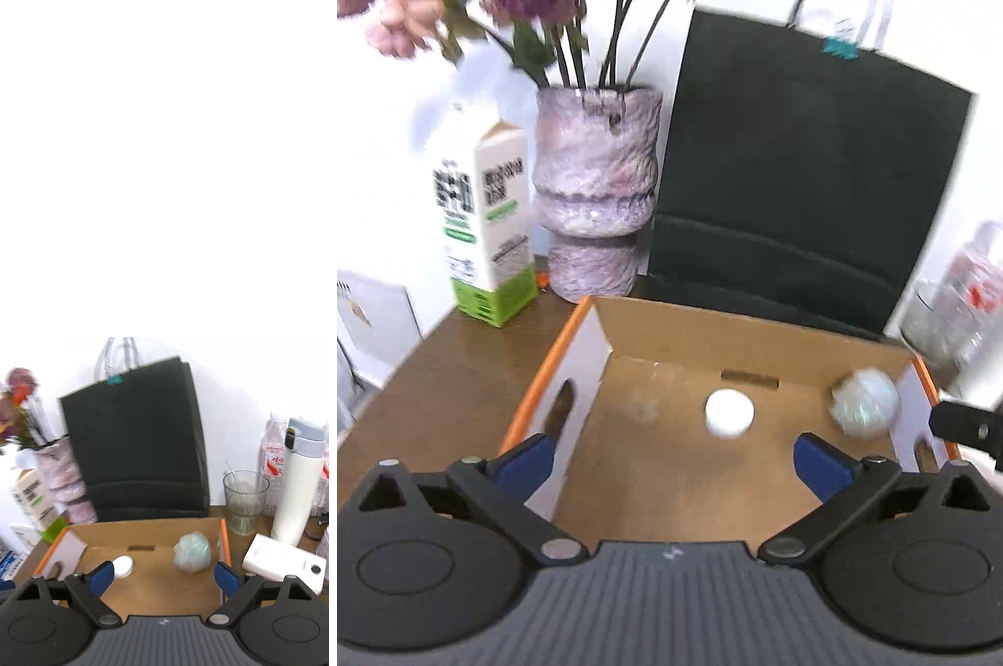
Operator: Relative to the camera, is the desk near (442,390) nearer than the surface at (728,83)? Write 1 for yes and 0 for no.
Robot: 0
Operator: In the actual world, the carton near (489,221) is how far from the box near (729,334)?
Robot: ~249 mm
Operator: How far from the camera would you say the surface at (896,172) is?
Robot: ~266 mm
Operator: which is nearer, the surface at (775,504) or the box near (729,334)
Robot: The surface at (775,504)
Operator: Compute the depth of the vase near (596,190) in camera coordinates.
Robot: ~337 mm
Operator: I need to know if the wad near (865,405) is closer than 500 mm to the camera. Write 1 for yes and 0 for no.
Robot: 1
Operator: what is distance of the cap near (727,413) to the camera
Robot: ~320 mm
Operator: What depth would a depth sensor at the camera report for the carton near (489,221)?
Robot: ~320 mm
